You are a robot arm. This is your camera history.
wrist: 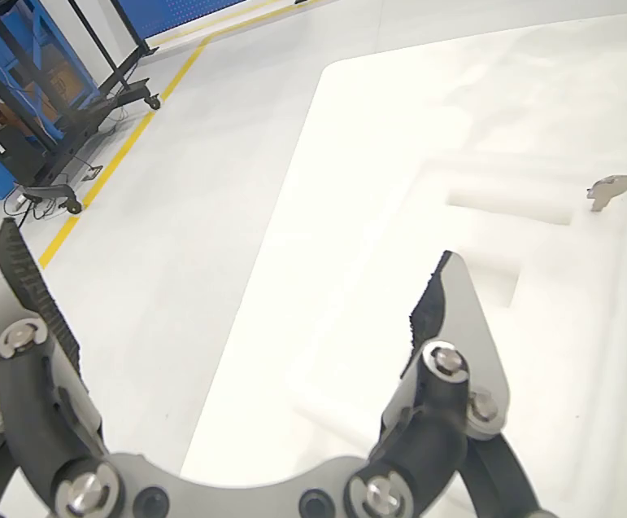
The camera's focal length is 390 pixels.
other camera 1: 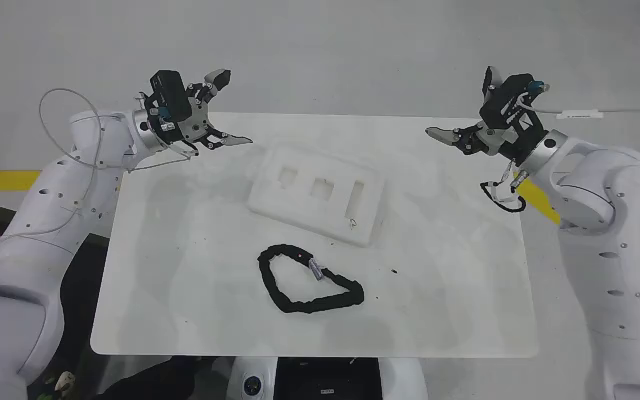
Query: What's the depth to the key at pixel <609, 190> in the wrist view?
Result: That's 0.34 m.
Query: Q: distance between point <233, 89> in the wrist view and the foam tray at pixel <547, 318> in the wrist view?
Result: Roughly 2.26 m.
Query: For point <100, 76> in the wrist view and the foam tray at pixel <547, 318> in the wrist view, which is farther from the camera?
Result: Point <100, 76> in the wrist view.
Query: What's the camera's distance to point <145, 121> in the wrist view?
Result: Depth: 2.32 m.
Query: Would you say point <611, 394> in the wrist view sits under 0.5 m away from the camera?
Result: Yep.
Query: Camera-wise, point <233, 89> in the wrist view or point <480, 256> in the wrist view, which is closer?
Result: The closer one is point <480, 256> in the wrist view.
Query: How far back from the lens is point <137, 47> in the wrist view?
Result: It's about 3.20 m away.
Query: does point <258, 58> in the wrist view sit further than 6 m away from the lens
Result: Nope.
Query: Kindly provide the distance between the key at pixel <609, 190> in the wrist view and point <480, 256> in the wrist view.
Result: I'd say 0.11 m.
